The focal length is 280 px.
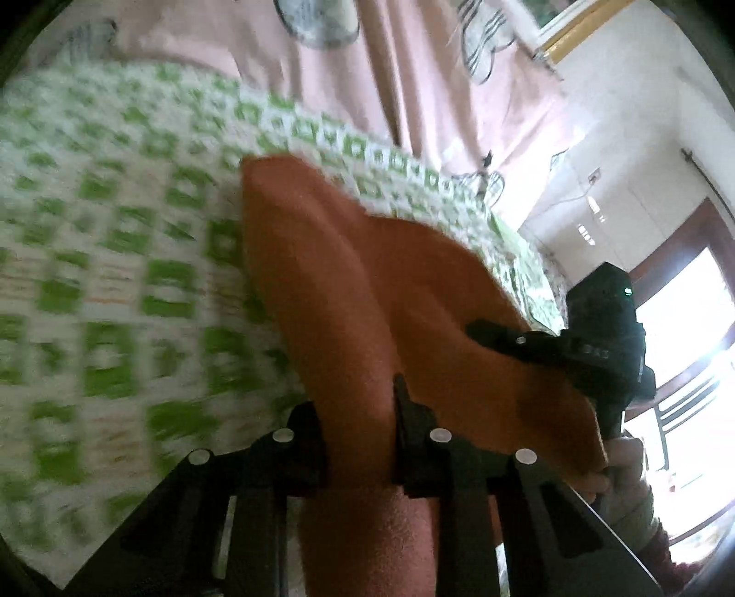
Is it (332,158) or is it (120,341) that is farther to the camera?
(332,158)

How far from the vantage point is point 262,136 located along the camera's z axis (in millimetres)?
265

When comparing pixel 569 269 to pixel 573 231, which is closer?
pixel 573 231

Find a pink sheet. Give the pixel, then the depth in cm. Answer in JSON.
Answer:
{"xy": [404, 78], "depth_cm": 32.3}

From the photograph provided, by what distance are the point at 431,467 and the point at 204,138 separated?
1.010ft

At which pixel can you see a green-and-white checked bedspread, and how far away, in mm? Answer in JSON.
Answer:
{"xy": [129, 285], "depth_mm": 130}

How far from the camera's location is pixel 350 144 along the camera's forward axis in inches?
14.18

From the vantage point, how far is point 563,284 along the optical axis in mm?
1443

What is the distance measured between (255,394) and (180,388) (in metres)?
0.044

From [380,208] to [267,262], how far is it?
21.4cm

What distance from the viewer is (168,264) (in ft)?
0.509

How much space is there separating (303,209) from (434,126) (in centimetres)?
41.3

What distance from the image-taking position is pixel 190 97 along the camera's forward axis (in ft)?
0.691

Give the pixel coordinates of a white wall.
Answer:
(616,152)

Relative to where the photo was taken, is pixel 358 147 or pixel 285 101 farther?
pixel 358 147

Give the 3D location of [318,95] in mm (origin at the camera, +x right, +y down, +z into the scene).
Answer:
(-62, -307, 320)

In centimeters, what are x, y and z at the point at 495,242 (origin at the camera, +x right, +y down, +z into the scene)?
(26.3, -13.1, 50.3)

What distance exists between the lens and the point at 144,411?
0.346ft

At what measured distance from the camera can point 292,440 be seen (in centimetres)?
7.8

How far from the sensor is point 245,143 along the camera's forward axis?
243 millimetres
